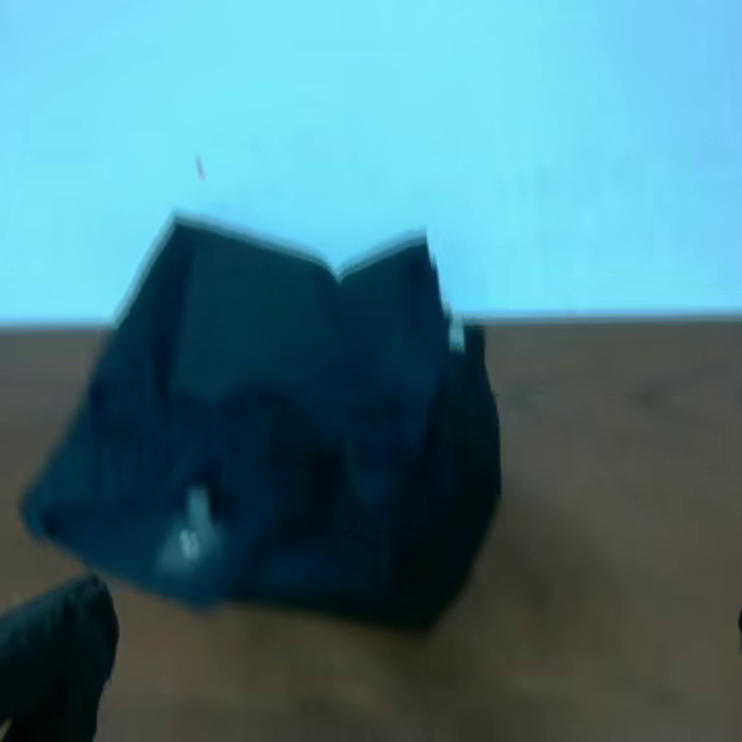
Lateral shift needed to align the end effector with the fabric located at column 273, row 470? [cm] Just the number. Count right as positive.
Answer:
-10.0
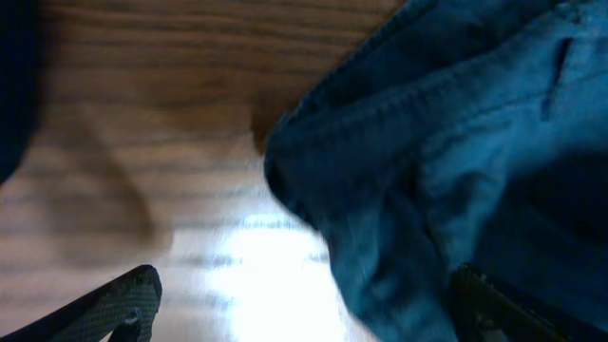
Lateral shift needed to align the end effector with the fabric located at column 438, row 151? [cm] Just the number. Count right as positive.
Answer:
+4.6
